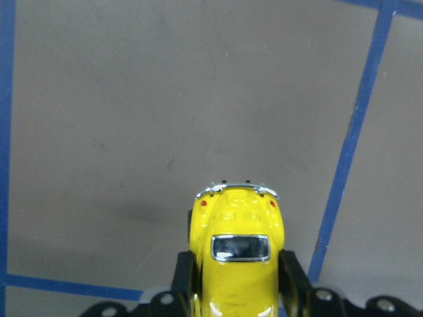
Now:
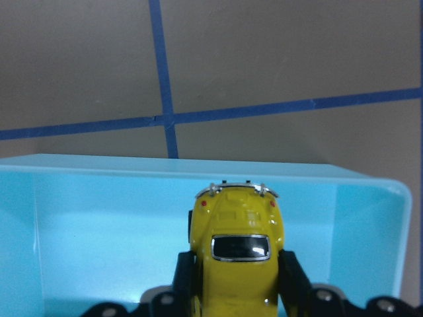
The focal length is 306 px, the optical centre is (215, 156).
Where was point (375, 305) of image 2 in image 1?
on the gripper
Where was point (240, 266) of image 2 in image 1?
moved
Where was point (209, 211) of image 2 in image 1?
moved
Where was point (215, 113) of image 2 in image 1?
[61, 286]
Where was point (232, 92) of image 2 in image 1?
[87, 268]
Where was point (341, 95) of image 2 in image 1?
hidden
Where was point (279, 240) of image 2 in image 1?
moved
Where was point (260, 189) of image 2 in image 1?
moved
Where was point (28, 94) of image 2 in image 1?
out of view
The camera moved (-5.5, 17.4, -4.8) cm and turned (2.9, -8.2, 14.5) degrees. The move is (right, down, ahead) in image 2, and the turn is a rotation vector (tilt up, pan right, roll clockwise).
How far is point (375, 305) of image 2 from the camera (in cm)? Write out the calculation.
In image 1: it moves with the camera, so can't triangulate
Depth ≈ 10.3 cm
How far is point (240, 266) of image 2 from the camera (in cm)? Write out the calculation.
In image 1: it moved, so can't triangulate
Depth ≈ 13.5 cm
